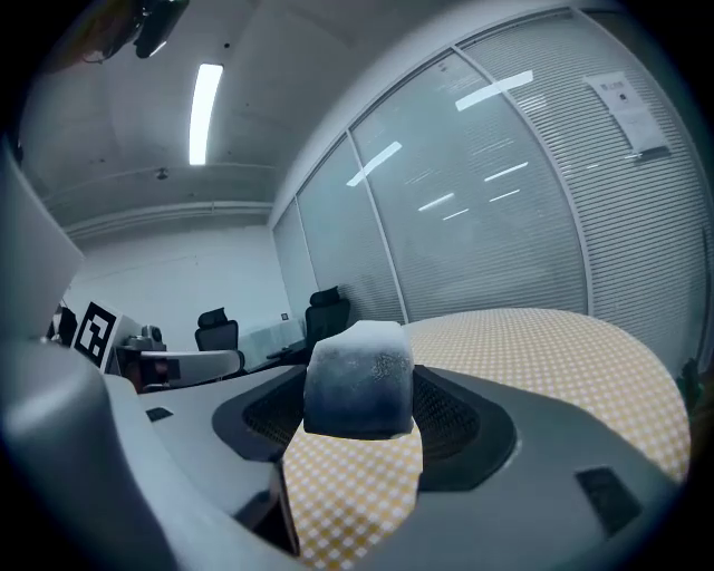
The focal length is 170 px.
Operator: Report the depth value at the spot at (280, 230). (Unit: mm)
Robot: 2457 mm.
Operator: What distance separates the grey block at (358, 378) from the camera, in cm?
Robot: 8.3 cm.
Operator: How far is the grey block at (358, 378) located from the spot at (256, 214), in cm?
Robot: 348.5 cm.
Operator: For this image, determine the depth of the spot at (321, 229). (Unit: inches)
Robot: 66.0 in.
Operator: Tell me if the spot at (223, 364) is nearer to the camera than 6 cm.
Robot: No.
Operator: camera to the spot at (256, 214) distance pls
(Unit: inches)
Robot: 106.0 in.
